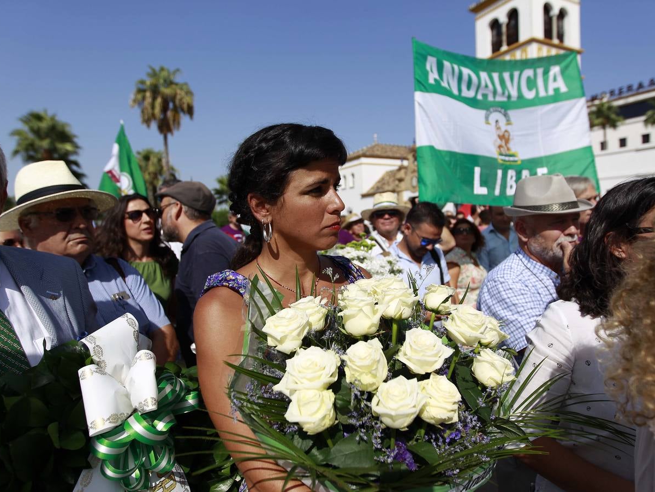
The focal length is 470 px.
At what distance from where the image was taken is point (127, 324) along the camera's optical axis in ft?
5.38

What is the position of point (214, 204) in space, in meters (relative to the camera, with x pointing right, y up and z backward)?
(-1.08, 0.40, -4.59)

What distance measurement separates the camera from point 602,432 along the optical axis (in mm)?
1703

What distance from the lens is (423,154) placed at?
204 inches

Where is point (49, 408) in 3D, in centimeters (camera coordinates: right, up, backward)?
(-83, -48, -144)

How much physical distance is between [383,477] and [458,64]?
5.44 metres

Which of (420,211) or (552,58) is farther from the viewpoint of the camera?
(552,58)

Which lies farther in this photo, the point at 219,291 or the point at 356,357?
the point at 219,291

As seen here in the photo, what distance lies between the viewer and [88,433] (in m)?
1.45

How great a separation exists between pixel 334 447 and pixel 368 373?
193 millimetres

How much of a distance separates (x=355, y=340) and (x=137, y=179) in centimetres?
809

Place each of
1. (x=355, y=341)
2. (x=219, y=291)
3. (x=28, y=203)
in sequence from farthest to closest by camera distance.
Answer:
(x=28, y=203) > (x=219, y=291) > (x=355, y=341)

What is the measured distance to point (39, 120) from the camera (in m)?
28.0

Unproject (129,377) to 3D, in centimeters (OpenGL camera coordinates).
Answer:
(-62, -41, -150)

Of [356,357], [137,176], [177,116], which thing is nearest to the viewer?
[356,357]

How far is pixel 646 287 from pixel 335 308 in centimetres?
80

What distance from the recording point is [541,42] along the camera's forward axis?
126 ft

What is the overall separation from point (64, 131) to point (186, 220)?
94.5 ft

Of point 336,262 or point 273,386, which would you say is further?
point 336,262

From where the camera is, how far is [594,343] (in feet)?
5.69

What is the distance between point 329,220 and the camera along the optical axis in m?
2.01

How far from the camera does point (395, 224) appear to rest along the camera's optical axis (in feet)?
21.1

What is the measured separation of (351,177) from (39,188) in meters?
52.6
